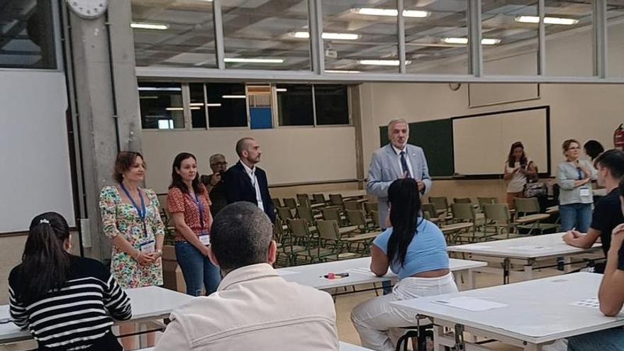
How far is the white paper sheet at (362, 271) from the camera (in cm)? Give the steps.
Edges: (350, 270), (374, 273)
Real size ≈ 15.1 cm
Size in the image = √((374 - 350)² + (273 - 270)²) = 24 px
Focal length ≈ 580 px
Distance from the camera = focal length × real size / size in the image = 580 × 15.1 / 24 = 364.9 cm
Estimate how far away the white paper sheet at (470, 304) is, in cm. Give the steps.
Edges: (433, 302), (506, 305)
Real size ≈ 34.3 cm
Size in the image = √((506 - 433)² + (305 - 302)²) = 73 px
Distance from the camera = focal length × real size / size in the image = 580 × 34.3 / 73 = 272.5 cm
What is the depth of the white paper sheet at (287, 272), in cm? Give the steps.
Edges: (277, 272), (299, 272)
Real size ≈ 14.2 cm
Size in the image = 299 - 277 = 22 px
Distance from the camera = focal length × real size / size in the image = 580 × 14.2 / 22 = 374.4 cm
